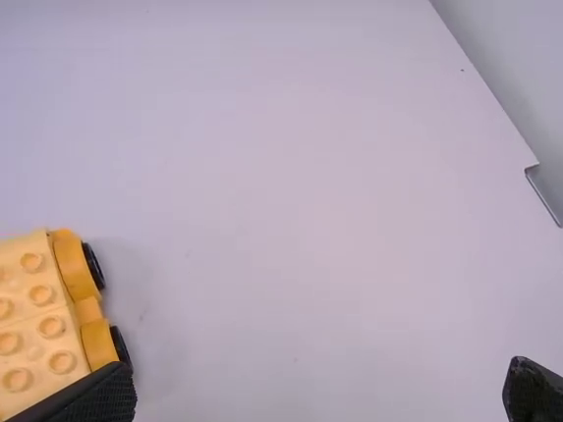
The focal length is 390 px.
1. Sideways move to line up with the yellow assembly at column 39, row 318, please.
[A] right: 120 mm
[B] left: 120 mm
B
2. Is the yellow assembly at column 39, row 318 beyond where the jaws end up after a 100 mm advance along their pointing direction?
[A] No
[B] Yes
A
